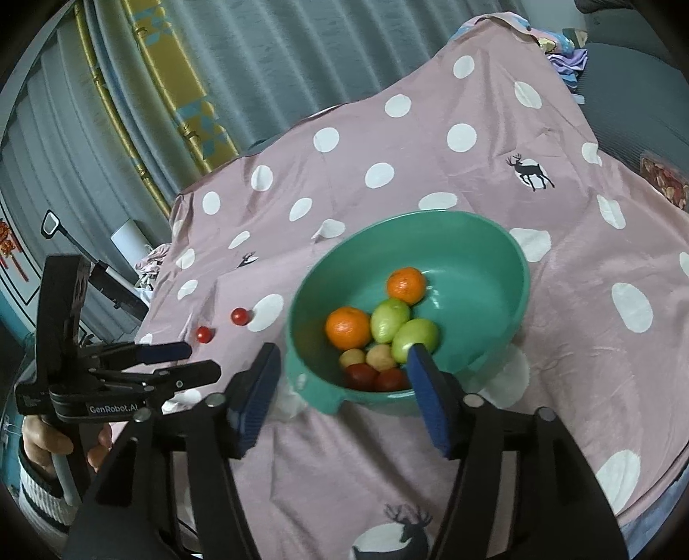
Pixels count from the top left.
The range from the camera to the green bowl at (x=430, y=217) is 26.2 cm.
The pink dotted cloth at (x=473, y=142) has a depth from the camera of 43.2 cm.
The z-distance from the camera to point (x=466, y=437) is 6.1 cm.
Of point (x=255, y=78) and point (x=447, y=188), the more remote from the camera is point (x=255, y=78).
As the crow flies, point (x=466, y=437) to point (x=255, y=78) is 120.1 cm.
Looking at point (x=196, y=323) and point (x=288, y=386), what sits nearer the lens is point (x=288, y=386).
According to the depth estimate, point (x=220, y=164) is 98.6 cm from the camera.
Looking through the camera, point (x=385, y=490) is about 14.2 cm away.
